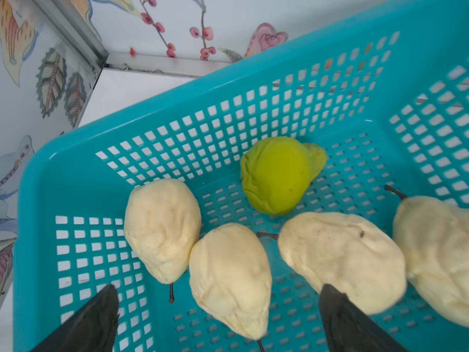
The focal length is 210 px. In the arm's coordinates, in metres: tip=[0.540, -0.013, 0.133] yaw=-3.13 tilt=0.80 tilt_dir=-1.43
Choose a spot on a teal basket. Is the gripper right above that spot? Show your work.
Teal basket: at (393, 87)
Where the gripper would land: (229, 282)
Error right in the image: about 0.151 m
Error up in the image: about 0.150 m
Image right, in the arm's axes = (cos(yaw), sin(yaw)) = (cos(-3.13), sin(-3.13)) = (-1.000, -0.012)
Image up, in the arm's axes = (-sin(yaw), cos(yaw)) = (0.012, -1.000)
Move = error right * image right + error up * image up = 0.151 * (-1.000, -0.012) + 0.150 * (0.012, -1.000) = (-0.149, -0.152) m
New position = tip + move = (0.540, -0.013) + (-0.149, -0.152) = (0.391, -0.165) m
Length of the move = sqrt((-0.149)^2 + (-0.152)^2) = 0.213 m
Lined up (within 0.02 m)? 0.213 >= 0.02, so no
